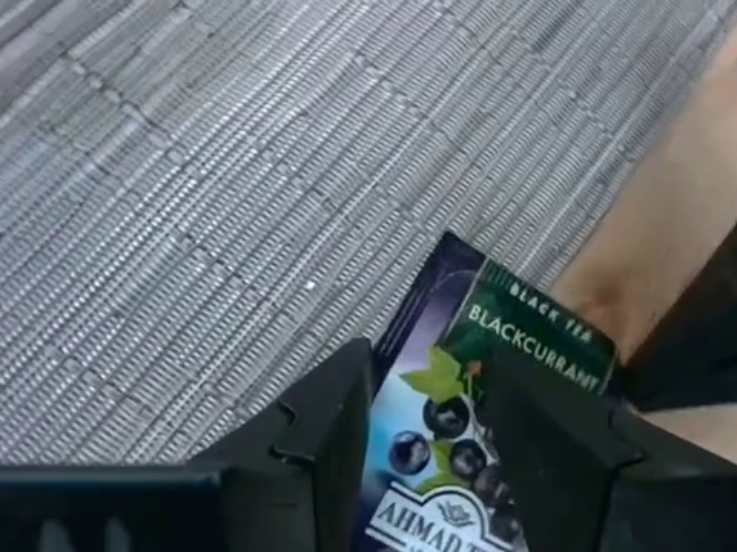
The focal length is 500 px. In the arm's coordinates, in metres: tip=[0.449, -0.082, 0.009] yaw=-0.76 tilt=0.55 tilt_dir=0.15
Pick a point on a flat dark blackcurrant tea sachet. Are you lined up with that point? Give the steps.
Flat dark blackcurrant tea sachet: at (467, 422)
Going straight down, the gripper lands at: (436, 367)
Offset right in the picture ≈ 0.005 m
Offset up in the picture ≈ -0.011 m
Picture right, in the arm's axes = (cos(yaw), sin(yaw)) = (cos(-0.76), sin(-0.76)) = (0.725, -0.689)
Picture up, in the arm's axes = (-sin(yaw), cos(yaw)) = (0.689, 0.725)
Move = offset right · picture right + offset up · picture up = 0.005 · (0.725, -0.689) + (-0.011) · (0.689, 0.725) = (-0.004, -0.011) m
New position = tip + move = (0.449, -0.082) + (-0.004, -0.011) = (0.445, -0.093) m
Length of the move = √((-0.004)² + (-0.011)²) = 0.012 m
Lined up (within 0.02 m)? 0.012 < 0.02, so yes
